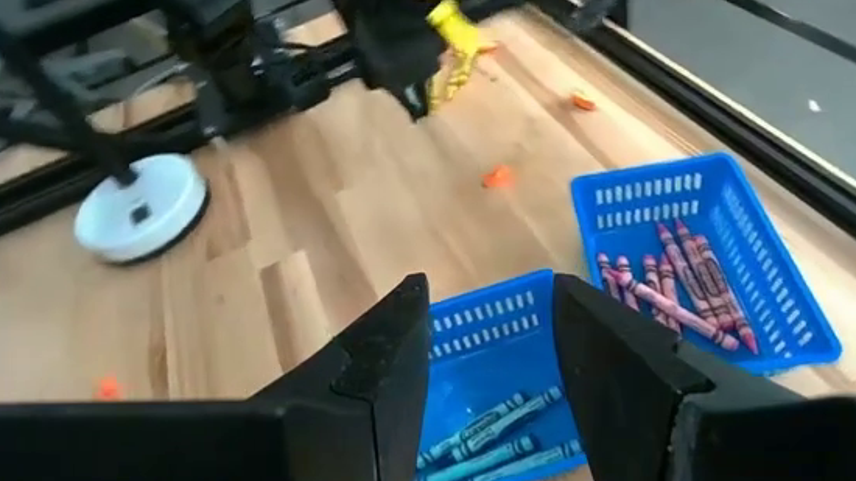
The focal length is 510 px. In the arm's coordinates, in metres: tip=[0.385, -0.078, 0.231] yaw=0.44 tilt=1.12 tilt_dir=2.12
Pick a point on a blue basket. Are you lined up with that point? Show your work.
Blue basket: pixel (713, 262)
Spot straight below the gripper: below the picture
Offset right in the picture ≈ 0.127 m
Offset up in the picture ≈ 0.152 m
Picture right, in the arm's axes = (cos(yaw), sin(yaw)) = (cos(0.44), sin(0.44)) = (0.905, 0.426)
Picture up, in the arm's axes = (-sin(yaw), cos(yaw)) = (-0.426, 0.905)
Move = offset right * picture right + offset up * picture up = 0.127 * (0.905, 0.426) + 0.152 * (-0.426, 0.905) = (0.050, 0.192) m
Goal = tip + move = (0.385, -0.078) + (0.050, 0.192) = (0.435, 0.114) m
Distance to move = sqrt(0.050^2 + 0.192^2) = 0.198 m
Lined up (within 0.02 m)? 0.198 >= 0.02, so no
